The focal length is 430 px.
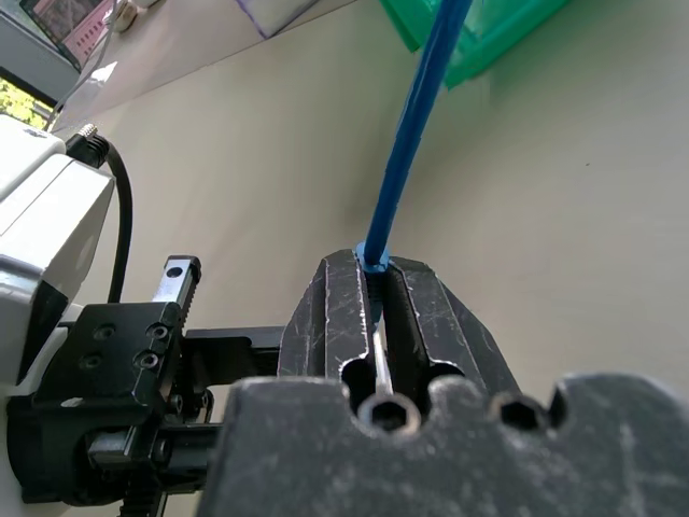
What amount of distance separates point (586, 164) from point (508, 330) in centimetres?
6.2

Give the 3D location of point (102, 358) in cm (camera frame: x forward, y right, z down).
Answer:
(11.3, -6.3, 2.7)

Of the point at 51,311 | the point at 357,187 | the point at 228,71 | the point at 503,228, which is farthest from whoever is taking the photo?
the point at 228,71

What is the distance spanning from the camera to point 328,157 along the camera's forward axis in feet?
0.737

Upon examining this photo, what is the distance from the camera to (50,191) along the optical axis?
0.092 meters

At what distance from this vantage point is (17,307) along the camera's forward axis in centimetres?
8.2

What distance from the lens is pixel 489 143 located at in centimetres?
16.8

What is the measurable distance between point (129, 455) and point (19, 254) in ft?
0.181

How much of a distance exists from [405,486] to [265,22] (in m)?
0.344

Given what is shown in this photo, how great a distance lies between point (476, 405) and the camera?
1.99 inches

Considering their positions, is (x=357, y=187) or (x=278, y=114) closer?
(x=357, y=187)

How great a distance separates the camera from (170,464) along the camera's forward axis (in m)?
0.109

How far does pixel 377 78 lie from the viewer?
8.95 inches

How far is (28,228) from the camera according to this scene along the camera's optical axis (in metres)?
0.085

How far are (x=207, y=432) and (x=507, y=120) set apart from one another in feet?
0.506

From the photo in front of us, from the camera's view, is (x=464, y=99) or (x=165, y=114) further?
(x=165, y=114)

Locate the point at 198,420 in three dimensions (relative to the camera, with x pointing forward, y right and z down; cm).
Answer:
(14.4, -4.7, 5.5)
